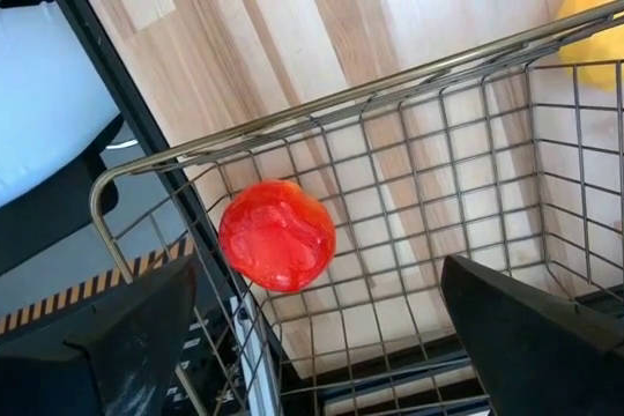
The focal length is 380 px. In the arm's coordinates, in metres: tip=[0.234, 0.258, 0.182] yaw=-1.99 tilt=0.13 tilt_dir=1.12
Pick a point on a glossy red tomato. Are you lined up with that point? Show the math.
Glossy red tomato: pixel (276, 227)
Going straight down, the gripper lands at: (333, 149)
Gap right in the image ≈ -0.032 m
Gap up in the image ≈ -0.036 m
Image right, in the arm's axes = (cos(yaw), sin(yaw)) = (cos(-1.99), sin(-1.99)) = (-0.407, -0.913)
Image up, in the arm's axes = (-sin(yaw), cos(yaw)) = (0.913, -0.407)
Move = gap right × image right + gap up × image up = -0.032 × (-0.407, -0.913) + (-0.036) × (0.913, -0.407) = (-0.020, 0.044) m
New position = tip + move = (0.234, 0.258) + (-0.020, 0.044) = (0.214, 0.302) m
Length of the move = √((-0.020)² + 0.044²) = 0.048 m
Lined up (within 0.02 m)? 0.048 ≥ 0.02, so no
